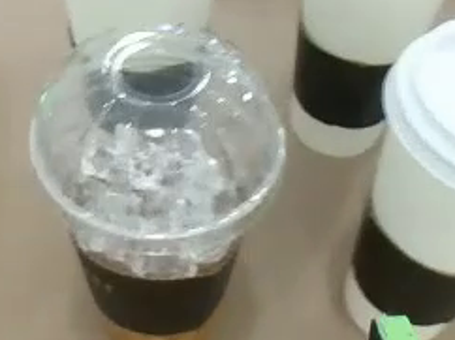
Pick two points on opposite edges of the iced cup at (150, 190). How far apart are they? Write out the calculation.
Real span ≈ 8.0 cm
Edges: (69, 227), (282, 132)
Span in the image = √((282 − 69)² + (227 − 132)²) = 233 px
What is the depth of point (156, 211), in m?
0.212
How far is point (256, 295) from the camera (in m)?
0.364
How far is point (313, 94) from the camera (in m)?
0.404
